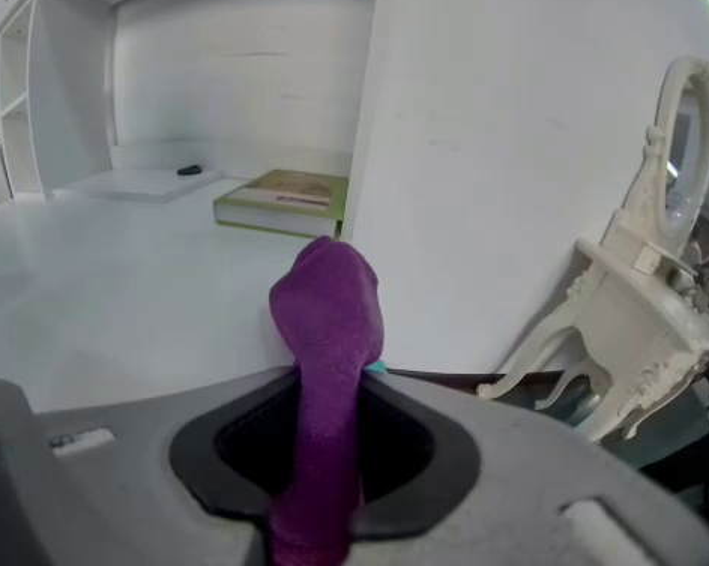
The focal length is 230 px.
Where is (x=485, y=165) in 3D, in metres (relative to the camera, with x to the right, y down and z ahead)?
(0.303, -0.255, 0.441)

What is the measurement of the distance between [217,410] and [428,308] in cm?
68.0

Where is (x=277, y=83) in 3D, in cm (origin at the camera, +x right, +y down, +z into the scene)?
(-14.7, -39.4, 33.3)

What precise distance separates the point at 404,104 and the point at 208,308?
1.585 ft

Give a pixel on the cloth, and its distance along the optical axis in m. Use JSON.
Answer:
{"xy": [328, 337], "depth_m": 0.100}

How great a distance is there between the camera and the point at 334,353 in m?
0.10

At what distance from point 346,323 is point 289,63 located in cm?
50.3

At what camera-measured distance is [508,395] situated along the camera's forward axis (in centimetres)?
97.6

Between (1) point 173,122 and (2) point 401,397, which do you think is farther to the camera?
(1) point 173,122

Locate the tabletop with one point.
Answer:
[105,276]

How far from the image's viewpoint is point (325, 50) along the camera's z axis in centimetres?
30.0

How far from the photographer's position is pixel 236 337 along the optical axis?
0.447 feet

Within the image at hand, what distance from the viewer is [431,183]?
1.533ft

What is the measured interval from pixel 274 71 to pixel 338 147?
0.21m

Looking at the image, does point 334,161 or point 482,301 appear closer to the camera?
point 334,161

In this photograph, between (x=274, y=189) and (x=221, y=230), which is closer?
(x=221, y=230)

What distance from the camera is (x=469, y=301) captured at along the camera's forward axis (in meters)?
0.67

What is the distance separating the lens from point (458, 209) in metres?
0.50

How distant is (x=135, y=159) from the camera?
0.38m
